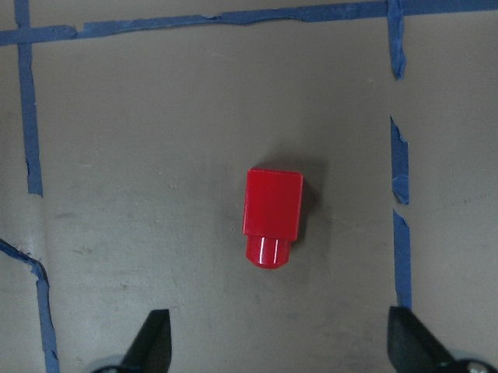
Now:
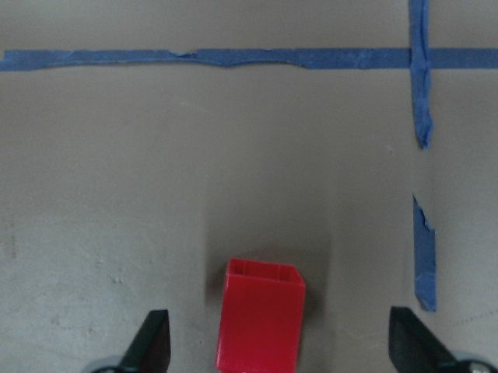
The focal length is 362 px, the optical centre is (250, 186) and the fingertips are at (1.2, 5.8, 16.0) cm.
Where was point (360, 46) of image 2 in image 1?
[347, 1]
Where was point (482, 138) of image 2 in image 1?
[444, 69]
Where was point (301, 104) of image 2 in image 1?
[302, 49]
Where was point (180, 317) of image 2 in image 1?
[217, 212]
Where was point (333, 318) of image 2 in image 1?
[329, 210]
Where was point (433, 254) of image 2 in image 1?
[406, 160]
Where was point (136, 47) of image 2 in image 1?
[177, 13]
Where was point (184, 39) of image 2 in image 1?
[212, 5]
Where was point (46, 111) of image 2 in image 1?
[115, 66]
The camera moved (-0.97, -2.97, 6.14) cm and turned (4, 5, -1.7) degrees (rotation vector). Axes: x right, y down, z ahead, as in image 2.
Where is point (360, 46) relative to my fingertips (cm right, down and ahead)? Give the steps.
In image 1: (347, 1)
Lens distortion: small
Corrected for the turn = (347, 1) rotated by (-4, -5, 1.7) degrees = (316, 37)
Parallax in x = 316 - 360 = -44 px
Pixels from centre = 316 - 250 = 66 px
Depth = (focal length × move right - pixels from centre × move ahead) / parallax = (362 × (-0.97) - 66 × 6.14) / (-44) = (-351.14 - 405.24) / (-44) = -756.38 / (-44) = 17.2 cm
Right of the camera = (x - centre x) × depth / focal length = (360 - 250) × 17.2 / 362 = 5.2 cm
Down from the camera = (y - centre y) × depth / focal length = (46 - 186) × 17.2 / 362 = -6.7 cm
From the fingertips = (right, down, depth) - fingertips = (5.2, -6.7, 17.2) - (1.2, 5.8, 16.0) = (4.0, -12.5, 1.2) cm
Is that point where the fingertips would close? no
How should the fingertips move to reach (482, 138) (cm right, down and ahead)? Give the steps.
In image 1: (444, 69)
Lens distortion: small
Corrected for the turn = (444, 69) rotated by (-4, -5, 1.7) degrees = (405, 105)
Parallax in x = 405 - 482 = -77 px
Pixels from centre = 405 - 250 = 155 px
Depth = (focal length × move right - pixels from centre × move ahead) / parallax = (362 × (-0.97) - 155 × 6.14) / (-77) = (-351.14 - 951.7) / (-77) = -1302.84 / (-77) = 16.9 cm
Right of the camera = (x - centre x) × depth / focal length = (482 - 250) × 16.9 / 362 = 10.8 cm
Down from the camera = (y - centre y) × depth / focal length = (138 - 186) × 16.9 / 362 = -2.2 cm
From the fingertips = (right, down, depth) - fingertips = (10.8, -2.2, 16.9) - (1.2, 5.8, 16.0) = (9.6, -8.0, 0.9) cm
Is that point where the fingertips would close? no
